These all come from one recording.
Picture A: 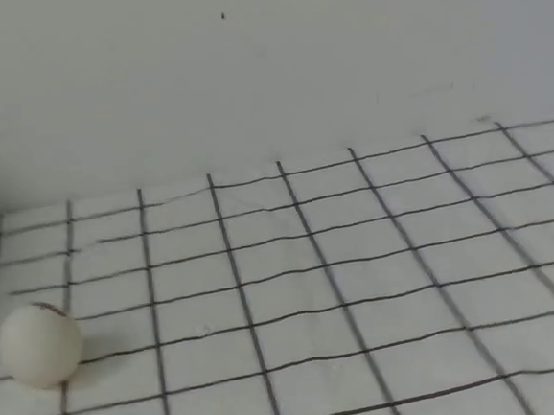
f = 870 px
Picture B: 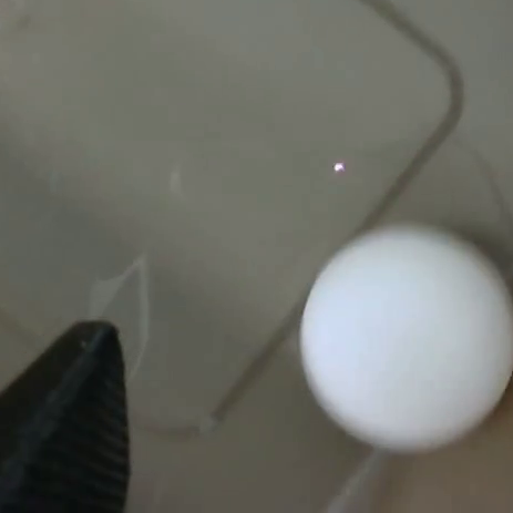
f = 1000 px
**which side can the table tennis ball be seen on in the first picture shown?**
left

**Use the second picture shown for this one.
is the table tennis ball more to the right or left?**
right

